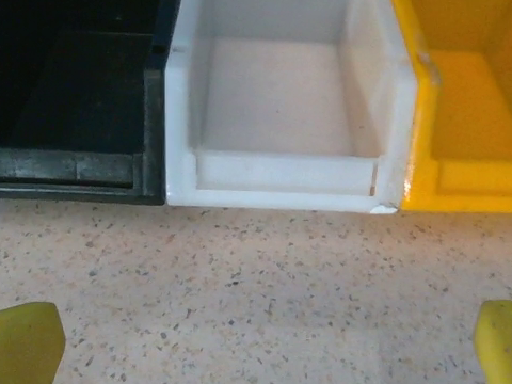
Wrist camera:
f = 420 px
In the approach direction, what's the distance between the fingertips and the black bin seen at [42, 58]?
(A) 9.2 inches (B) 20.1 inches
A

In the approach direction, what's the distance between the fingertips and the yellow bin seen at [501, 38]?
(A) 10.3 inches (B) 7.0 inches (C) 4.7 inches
A

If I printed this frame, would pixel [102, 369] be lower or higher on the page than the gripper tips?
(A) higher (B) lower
B

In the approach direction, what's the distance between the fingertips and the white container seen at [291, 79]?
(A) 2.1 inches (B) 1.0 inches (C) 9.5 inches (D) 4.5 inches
C

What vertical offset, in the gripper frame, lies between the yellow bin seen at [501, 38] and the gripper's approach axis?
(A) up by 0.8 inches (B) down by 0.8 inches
A

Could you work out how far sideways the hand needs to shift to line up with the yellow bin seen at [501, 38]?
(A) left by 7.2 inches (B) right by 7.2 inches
B

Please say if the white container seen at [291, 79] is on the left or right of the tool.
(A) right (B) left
A

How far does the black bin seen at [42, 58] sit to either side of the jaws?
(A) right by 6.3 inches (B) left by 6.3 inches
B

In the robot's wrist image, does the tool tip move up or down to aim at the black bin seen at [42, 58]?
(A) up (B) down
A

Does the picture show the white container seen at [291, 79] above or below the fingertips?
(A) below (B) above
B

